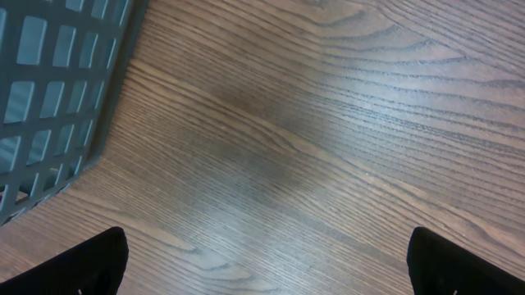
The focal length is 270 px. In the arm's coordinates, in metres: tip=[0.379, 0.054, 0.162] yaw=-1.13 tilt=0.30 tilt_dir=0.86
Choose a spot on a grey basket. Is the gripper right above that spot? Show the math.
Grey basket: pixel (68, 38)
Where the gripper would land: (285, 152)
Error right in the picture: about -0.134 m
Error up in the picture: about 0.087 m
Picture right, in the arm's axes = (cos(yaw), sin(yaw)) = (cos(-1.13), sin(-1.13)) = (0.427, -0.904)
Picture up, in the arm's axes = (-sin(yaw), cos(yaw)) = (0.904, 0.427)
Move = error right * picture right + error up * picture up = -0.134 * (0.427, -0.904) + 0.087 * (0.904, 0.427) = (0.021, 0.158) m
New position = tip + move = (0.379, 0.054) + (0.021, 0.158) = (0.400, 0.212) m
Distance to move = sqrt(0.021^2 + 0.158^2) = 0.159 m
Lined up (within 0.02 m)? 0.159 >= 0.02, so no
